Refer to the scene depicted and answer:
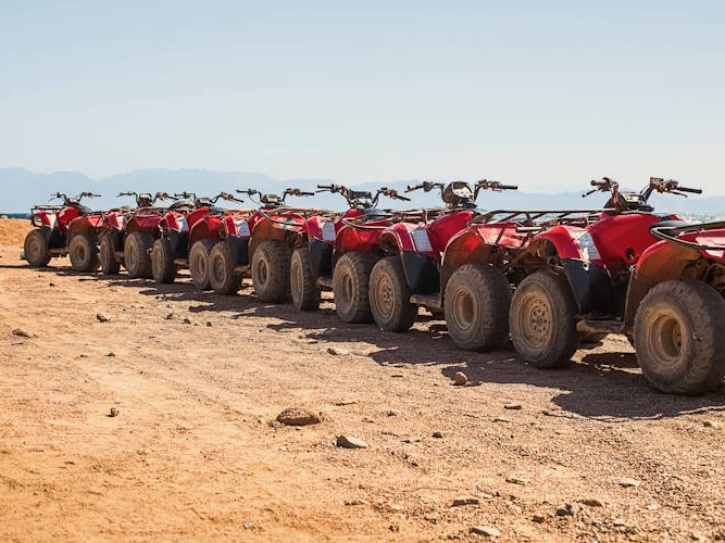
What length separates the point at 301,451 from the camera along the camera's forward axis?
215 inches

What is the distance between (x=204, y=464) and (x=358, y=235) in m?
7.06

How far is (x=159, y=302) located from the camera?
14315 millimetres

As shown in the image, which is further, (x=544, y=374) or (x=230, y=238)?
(x=230, y=238)

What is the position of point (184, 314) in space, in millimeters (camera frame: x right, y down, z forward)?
(-2303, 555, 12861)

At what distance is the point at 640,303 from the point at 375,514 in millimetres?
3553

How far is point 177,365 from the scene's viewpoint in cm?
853

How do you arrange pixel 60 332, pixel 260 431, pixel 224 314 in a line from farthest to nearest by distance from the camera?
1. pixel 224 314
2. pixel 60 332
3. pixel 260 431

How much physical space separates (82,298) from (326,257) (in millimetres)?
4273

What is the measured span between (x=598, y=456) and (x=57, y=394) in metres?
3.82

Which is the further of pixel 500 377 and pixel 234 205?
pixel 234 205

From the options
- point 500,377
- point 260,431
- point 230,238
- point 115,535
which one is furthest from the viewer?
point 230,238

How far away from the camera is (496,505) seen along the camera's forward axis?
14.7 feet

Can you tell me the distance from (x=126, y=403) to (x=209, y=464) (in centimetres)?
179

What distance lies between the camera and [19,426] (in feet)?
19.6

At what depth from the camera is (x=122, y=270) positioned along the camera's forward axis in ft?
71.8

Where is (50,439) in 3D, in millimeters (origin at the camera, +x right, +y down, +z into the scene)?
(-1777, 957, 5681)

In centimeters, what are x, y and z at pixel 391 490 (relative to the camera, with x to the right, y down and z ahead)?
(14, 104, 472)

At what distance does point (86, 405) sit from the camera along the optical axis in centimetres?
665

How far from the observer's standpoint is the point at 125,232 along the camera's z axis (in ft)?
65.3

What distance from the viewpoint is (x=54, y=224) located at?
22.3 metres

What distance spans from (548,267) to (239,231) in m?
7.17

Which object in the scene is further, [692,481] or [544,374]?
[544,374]
